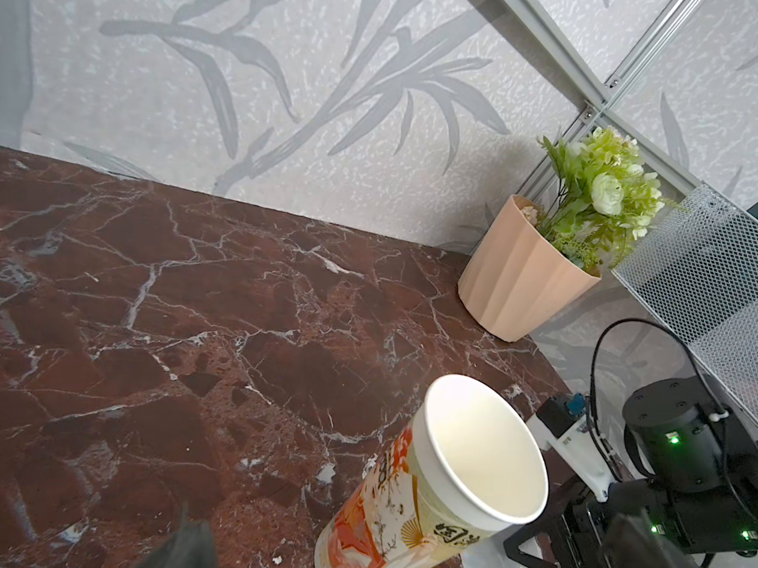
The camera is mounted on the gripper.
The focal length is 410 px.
Query: How far forward until the jaws are level with the open white printed paper cup?
Result: 95mm
Query: sideways move needed to align with the open white printed paper cup?
Result: 8mm to the left
